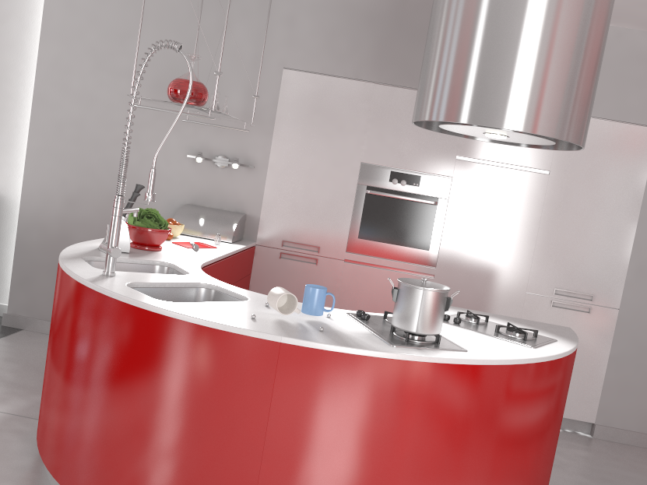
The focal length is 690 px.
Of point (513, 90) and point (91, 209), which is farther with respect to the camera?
point (91, 209)

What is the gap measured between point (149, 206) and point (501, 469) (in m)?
3.04

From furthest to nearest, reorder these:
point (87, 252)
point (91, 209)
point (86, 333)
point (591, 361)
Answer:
point (91, 209) → point (591, 361) → point (87, 252) → point (86, 333)

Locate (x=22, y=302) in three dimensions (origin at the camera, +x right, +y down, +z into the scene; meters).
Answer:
(-2.08, 0.42, 4.83)

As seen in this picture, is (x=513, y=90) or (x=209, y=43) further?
(x=209, y=43)

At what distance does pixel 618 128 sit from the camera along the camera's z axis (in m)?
4.30

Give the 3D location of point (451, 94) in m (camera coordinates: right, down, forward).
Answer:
(0.44, -0.51, 2.37)

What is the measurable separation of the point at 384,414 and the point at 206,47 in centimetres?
311

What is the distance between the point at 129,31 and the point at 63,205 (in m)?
1.25

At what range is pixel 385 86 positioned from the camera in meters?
4.43

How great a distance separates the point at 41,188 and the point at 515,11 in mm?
3577

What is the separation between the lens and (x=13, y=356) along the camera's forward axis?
423 centimetres

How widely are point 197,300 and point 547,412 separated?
1461 mm

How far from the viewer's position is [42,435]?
2.81 metres

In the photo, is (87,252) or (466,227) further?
(466,227)

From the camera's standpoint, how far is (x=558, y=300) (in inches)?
174

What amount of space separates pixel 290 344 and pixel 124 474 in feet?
2.53

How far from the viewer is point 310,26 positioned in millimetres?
4457

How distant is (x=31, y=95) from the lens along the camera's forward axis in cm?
492

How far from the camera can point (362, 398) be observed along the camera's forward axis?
7.22 ft

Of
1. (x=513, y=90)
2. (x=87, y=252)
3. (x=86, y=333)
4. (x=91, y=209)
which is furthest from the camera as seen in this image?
(x=91, y=209)

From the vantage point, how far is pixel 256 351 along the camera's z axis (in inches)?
86.3

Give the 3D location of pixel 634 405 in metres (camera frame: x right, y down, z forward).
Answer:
(2.02, 1.06, 4.42)
